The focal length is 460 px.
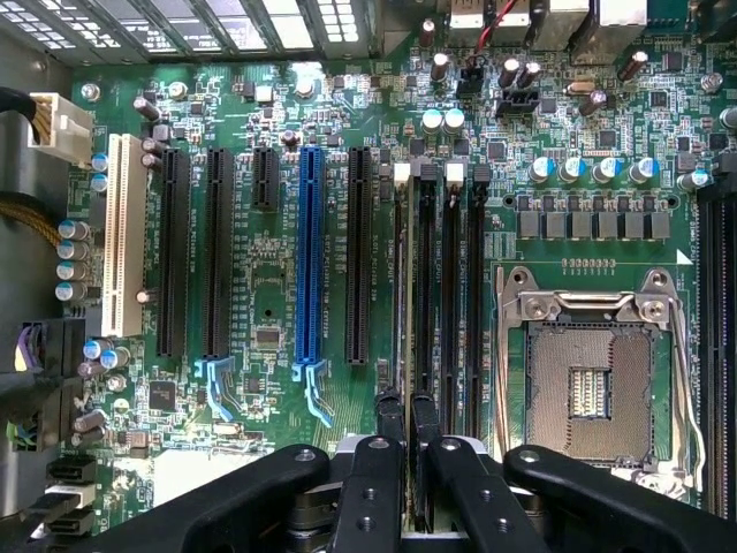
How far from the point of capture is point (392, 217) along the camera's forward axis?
19.4cm

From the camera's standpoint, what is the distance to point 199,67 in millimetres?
203

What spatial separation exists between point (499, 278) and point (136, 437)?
17.3 cm

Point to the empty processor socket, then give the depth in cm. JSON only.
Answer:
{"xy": [593, 380], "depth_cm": 18.4}

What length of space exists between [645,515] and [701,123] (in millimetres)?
178

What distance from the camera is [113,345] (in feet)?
0.656

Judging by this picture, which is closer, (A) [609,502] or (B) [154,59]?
(A) [609,502]

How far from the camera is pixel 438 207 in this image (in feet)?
0.623

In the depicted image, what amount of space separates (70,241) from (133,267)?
0.107 ft

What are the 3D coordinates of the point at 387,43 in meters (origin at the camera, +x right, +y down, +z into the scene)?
(0.009, -0.104, 0.197)

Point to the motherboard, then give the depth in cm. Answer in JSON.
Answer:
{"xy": [380, 104], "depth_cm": 19.7}

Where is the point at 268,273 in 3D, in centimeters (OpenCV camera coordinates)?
(-4.3, -0.4, 19.8)

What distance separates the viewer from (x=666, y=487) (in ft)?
0.588

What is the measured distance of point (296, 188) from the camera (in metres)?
0.198

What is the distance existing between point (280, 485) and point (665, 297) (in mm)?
171

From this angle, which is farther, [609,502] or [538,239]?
[538,239]

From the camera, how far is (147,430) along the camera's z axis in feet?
0.655

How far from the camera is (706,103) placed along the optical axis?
186mm
